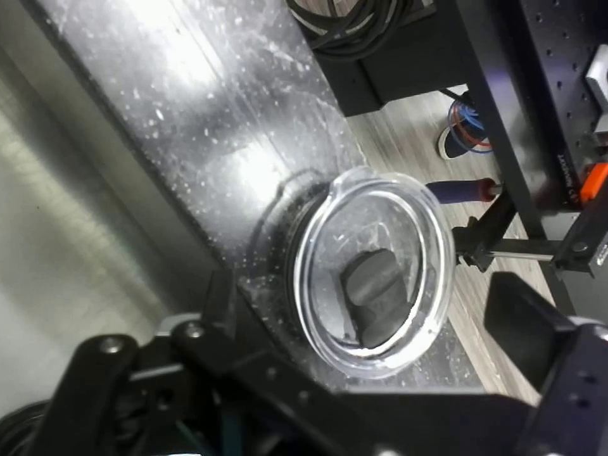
How far into the scene is the point at (67, 350), counting from the camera? Report lengths in cm. Number only.
27.4
Roughly how far is the point at (358, 316) from the point at (303, 126) in the actual scene? Report lengths in cm. Number only.
8.3
Relative to the camera, is the point at (332, 161) nearer than the point at (569, 323)?
Nope
